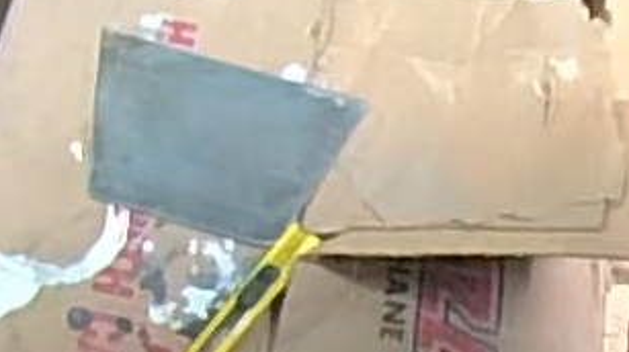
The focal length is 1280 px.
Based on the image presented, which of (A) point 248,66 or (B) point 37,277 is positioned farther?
(A) point 248,66

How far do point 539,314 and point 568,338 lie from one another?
0.061 feet

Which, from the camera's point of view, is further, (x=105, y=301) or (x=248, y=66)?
(x=248, y=66)

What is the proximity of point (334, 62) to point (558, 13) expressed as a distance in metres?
0.125

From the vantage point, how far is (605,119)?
649 millimetres

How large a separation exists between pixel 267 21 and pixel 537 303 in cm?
20.8

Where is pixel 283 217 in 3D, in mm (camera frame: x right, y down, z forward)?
(-15, 21, 649)

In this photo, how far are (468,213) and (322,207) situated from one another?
0.075 m

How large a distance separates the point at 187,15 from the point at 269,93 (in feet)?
0.201

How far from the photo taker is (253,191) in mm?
654

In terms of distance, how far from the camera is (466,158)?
649mm

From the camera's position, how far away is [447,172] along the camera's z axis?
0.644 metres

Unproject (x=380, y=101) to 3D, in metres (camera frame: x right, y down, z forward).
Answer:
(0.035, -0.040, 0.680)

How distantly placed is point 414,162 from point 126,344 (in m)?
0.172

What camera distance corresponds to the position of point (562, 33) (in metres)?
0.687

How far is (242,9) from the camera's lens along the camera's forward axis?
69.3 centimetres

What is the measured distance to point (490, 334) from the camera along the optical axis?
25.19 inches

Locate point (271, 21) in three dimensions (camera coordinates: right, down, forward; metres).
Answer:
(-0.023, -0.083, 0.695)

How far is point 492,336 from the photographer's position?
640mm

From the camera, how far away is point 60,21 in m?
0.672
